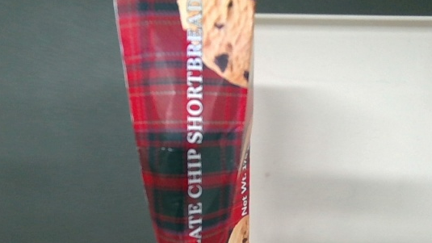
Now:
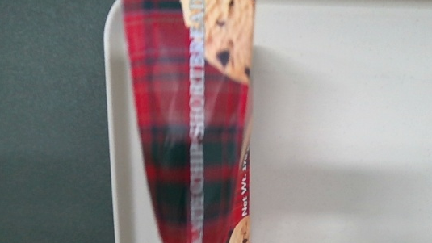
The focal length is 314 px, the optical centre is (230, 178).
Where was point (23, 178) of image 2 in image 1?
[120, 154]
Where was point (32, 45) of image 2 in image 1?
hidden
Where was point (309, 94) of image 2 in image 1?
[327, 95]
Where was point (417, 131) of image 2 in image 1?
[408, 123]
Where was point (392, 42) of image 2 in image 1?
[389, 57]
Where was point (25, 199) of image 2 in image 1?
[121, 169]
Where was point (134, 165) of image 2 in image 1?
hidden
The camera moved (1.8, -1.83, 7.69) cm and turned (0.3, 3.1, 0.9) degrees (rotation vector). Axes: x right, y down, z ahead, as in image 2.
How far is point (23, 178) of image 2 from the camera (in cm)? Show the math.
Match in image 1: (120, 154)
Lens distortion: small
With the camera's turn undone = (120, 154) rotated by (-0.3, -3.1, -0.9) degrees = (100, 157)
Shift in x = 100 − 23 = 77 px
Pixels from centre = 100 − 230 = -130 px
Depth = (focal length × move right − pixels from centre × move ahead) / shift = (314 × 1.8 − (-130) × 7.69) / 77 = (565.2 − (-999.7)) / 77 = 1564.9 / 77 = 20.3 cm
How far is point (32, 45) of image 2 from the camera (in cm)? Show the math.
Match in image 1: hidden, so can't triangulate
Depth by eye ≈ 18.4 cm
